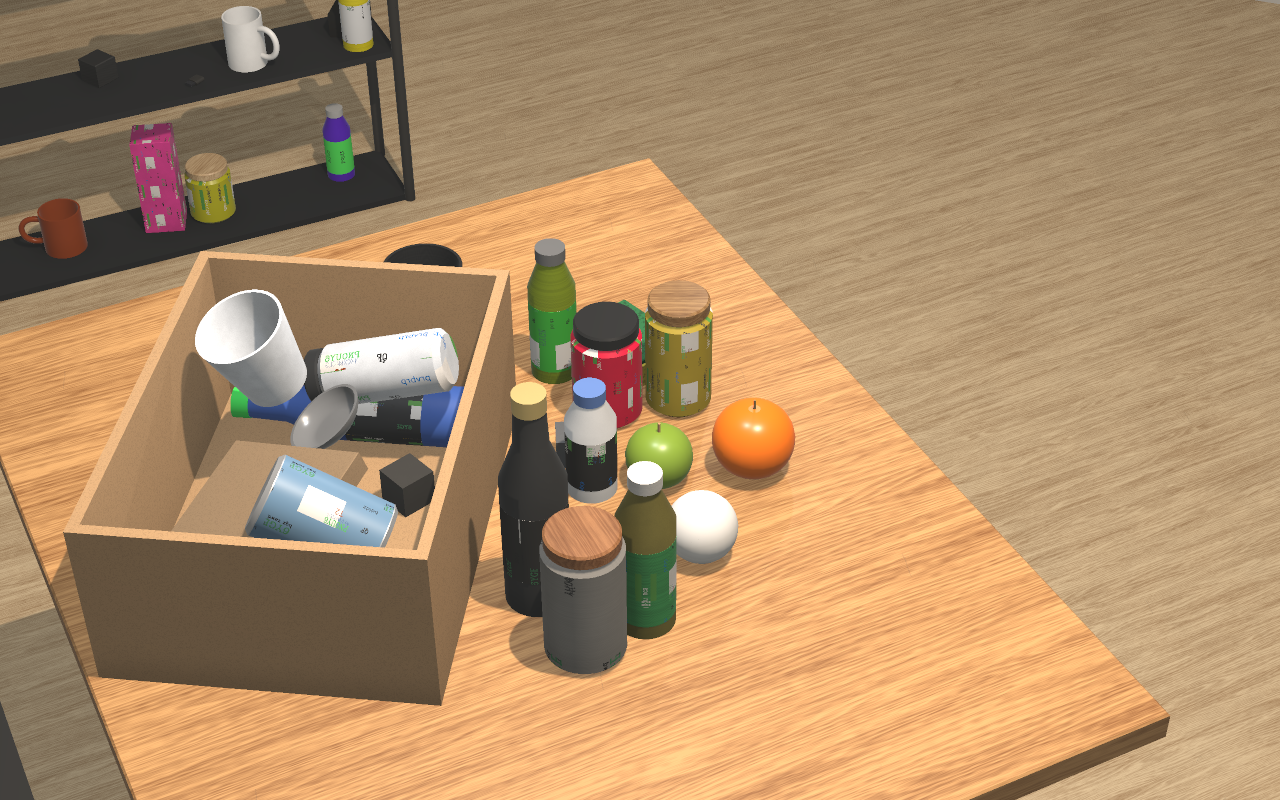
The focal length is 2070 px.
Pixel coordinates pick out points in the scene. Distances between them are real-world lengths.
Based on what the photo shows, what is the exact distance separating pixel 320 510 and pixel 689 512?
0.339 m

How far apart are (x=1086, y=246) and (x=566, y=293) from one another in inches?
69.01

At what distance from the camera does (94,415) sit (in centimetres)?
206.1

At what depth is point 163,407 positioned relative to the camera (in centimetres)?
187.5

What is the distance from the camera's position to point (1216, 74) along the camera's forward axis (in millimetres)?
4012

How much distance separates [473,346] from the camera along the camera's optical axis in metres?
2.008

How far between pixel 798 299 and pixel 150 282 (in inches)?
43.03

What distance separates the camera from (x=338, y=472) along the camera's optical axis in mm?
1771

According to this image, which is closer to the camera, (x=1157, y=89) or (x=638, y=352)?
(x=638, y=352)

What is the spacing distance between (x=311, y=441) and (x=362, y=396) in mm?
64

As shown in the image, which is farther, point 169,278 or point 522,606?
point 169,278

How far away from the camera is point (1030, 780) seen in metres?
1.702

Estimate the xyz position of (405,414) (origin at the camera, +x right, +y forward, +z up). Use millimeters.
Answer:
(-224, 1978, -14)

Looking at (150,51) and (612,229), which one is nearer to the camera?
(612,229)

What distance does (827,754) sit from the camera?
171.1 centimetres

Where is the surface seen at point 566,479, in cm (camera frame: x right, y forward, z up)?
(-6.3, 177.0, -6.8)

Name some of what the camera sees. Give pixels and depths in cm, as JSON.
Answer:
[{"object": "bottle", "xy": [591, 443], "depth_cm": 190.8}, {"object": "ball", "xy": [704, 526], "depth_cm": 184.6}]

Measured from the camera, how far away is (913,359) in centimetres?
332.0
